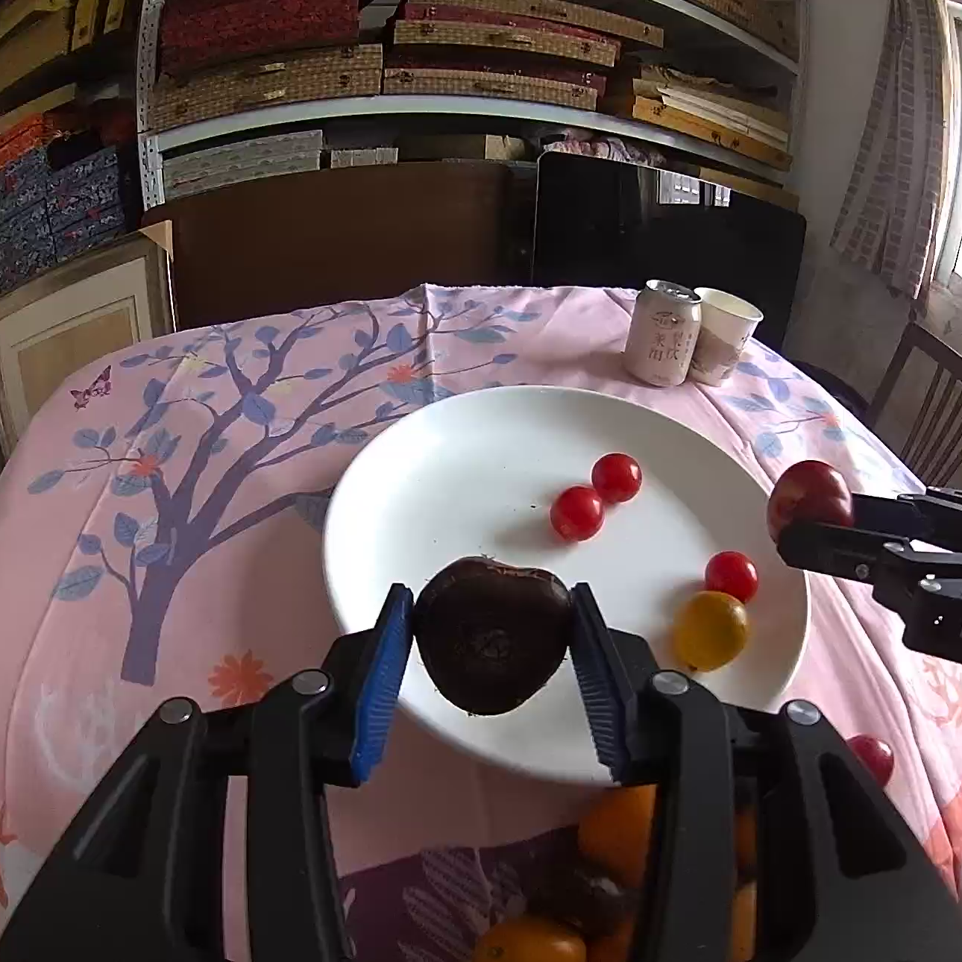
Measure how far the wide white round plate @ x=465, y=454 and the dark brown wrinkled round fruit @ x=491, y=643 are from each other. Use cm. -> 19.0
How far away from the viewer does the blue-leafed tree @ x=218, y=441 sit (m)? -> 0.300
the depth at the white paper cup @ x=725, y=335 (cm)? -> 37.6
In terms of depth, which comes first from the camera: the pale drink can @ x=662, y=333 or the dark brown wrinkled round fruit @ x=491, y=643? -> dark brown wrinkled round fruit
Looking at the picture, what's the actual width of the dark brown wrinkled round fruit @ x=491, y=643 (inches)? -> 1.5
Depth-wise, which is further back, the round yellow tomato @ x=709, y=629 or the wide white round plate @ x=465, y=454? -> wide white round plate
